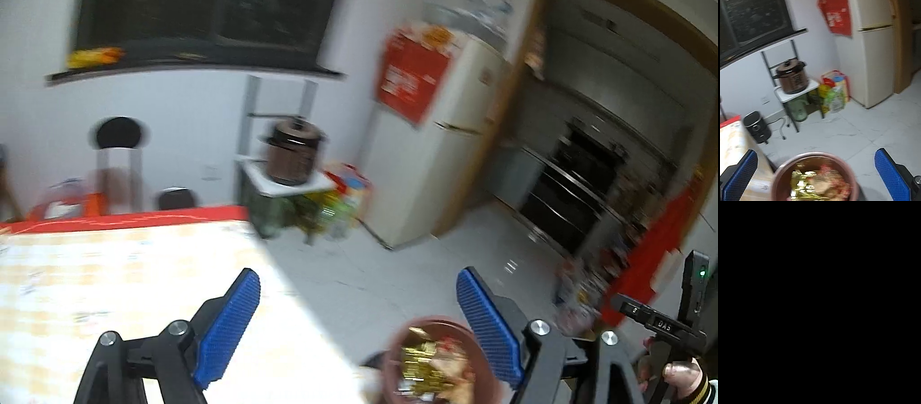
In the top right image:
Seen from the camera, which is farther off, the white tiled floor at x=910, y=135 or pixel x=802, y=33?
I'd go with pixel x=802, y=33.
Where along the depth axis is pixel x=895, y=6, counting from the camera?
Somewhere near 1.08 m.
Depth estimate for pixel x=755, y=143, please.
About 0.63 m from the camera.
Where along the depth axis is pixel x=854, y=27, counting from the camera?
1.13 m or so.
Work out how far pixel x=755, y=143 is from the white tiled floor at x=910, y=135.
Estimated: 1.29 m.
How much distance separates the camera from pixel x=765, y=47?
Pixel x=765, y=47 sits about 1.36 m away.
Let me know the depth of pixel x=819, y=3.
Approximately 1.33 m.
